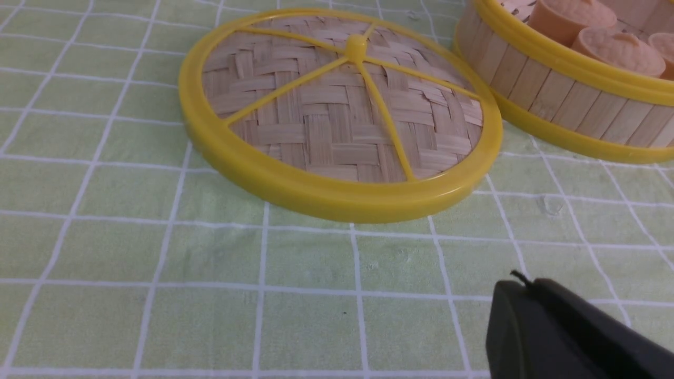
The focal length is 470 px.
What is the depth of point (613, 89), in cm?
32.2
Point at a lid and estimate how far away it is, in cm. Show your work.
Position in the image: (338, 95)
Edge pixels: (181, 73), (495, 157)
Apparent size = sqrt((495 - 181)^2 + (157 - 73)^2) = 325 px
Real size ≈ 22.0 cm
Distance = focal length * real size / apparent size = 470 * 22.0 / 325 = 31.8 cm
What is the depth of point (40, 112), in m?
0.306
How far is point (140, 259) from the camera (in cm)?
24.5
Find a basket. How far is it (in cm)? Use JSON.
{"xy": [595, 108], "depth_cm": 33.9}
